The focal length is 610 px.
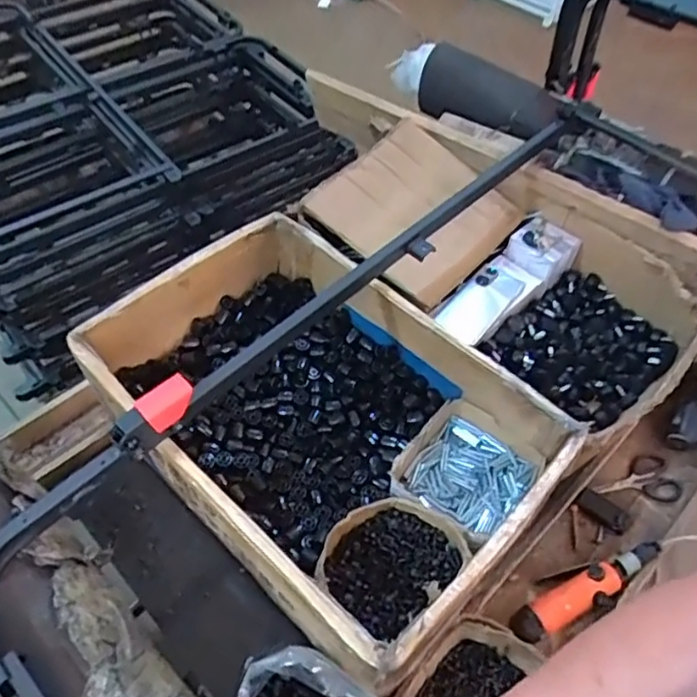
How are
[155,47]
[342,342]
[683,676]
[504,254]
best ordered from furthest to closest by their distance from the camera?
[155,47]
[504,254]
[342,342]
[683,676]

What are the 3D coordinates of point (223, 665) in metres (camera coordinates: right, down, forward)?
(-0.143, 0.361, 0.697)

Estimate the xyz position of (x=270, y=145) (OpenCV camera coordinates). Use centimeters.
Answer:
(-23.9, -61.9, 186.3)

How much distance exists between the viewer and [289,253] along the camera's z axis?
931 mm

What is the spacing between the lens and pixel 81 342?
71.6 centimetres

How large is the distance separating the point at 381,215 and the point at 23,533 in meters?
0.697

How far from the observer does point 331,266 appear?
855 mm

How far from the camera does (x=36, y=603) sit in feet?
1.770

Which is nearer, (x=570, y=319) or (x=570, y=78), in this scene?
(x=570, y=319)

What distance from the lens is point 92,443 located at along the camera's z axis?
83.3 centimetres

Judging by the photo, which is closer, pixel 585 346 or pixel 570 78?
pixel 585 346

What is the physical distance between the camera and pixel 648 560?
75.7 centimetres

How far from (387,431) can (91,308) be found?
1265 millimetres

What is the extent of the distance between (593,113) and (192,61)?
1.473 m

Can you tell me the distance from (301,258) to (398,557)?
1.480 ft

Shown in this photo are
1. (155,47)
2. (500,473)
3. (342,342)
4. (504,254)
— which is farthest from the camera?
(155,47)

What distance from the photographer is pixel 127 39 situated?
7.660 feet

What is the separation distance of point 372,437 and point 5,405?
128.8cm

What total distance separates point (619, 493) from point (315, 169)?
140.8cm

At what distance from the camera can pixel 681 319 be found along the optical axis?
2.883 ft

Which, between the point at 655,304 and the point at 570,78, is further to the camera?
the point at 570,78

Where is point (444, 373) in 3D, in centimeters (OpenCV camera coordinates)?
(12.7, 3.3, 80.8)

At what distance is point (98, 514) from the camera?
0.790 meters
